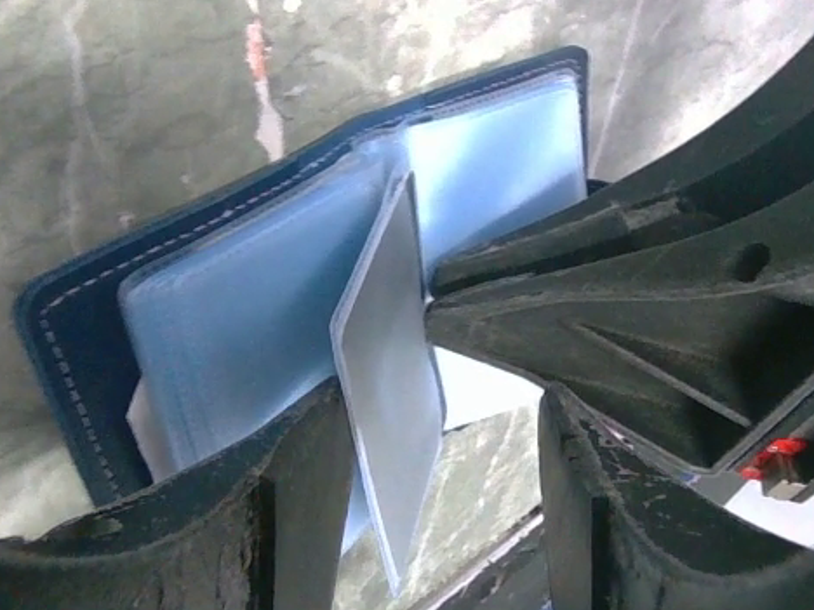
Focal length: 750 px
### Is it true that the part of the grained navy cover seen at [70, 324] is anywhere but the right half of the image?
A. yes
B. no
A. yes

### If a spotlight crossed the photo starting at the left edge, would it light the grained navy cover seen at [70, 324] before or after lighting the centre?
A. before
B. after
A. before

